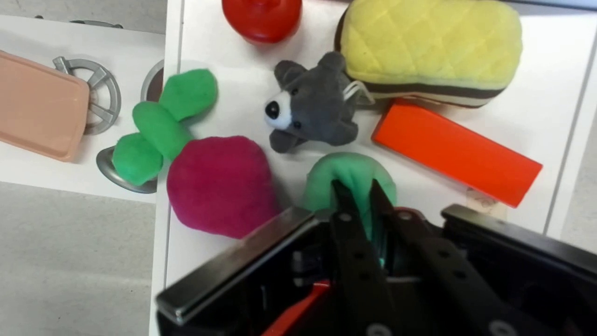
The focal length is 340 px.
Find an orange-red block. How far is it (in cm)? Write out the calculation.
Pixel: (457, 151)
Endpoints: (383, 117), (530, 187)
Apparent size = √((530 - 383)² + (187 - 117)²) = 163 px
Actual size ≈ 9.2 cm
Depth = focal length × actual size / apparent size = 340 × 9.2 / 163 = 19.2 cm
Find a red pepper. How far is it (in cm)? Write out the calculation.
Pixel: (263, 17)
Endpoints: (228, 22), (300, 22)
Apparent size = 300 - 228 = 72 px
Actual size ≈ 3.5 cm
Depth = focal length × actual size / apparent size = 340 × 3.5 / 72 = 16.5 cm
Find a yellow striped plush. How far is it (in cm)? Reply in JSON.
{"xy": [431, 44], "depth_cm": 15.6}
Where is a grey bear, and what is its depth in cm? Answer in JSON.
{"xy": [317, 104], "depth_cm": 16.0}
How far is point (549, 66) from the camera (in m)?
0.199
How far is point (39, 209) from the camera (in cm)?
115.9
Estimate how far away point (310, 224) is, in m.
0.123
